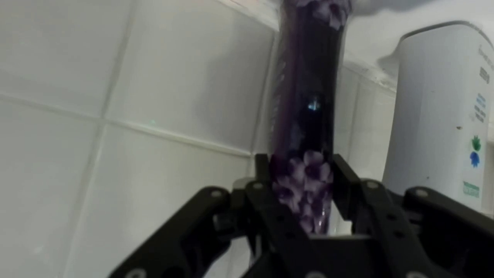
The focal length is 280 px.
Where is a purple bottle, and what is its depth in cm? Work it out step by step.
Position in the image: (314, 18)
Endpoints: (272, 110), (333, 116)
Size in pixels = √((333 - 272)² + (116 - 110)²) = 61 px
Physical size ≈ 3.4 cm
Depth = focal length × physical size / size in pixels = 280 × 3.4 / 61 = 15.6 cm
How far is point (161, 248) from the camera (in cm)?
8.8
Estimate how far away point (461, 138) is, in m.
0.18
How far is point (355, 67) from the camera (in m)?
0.29
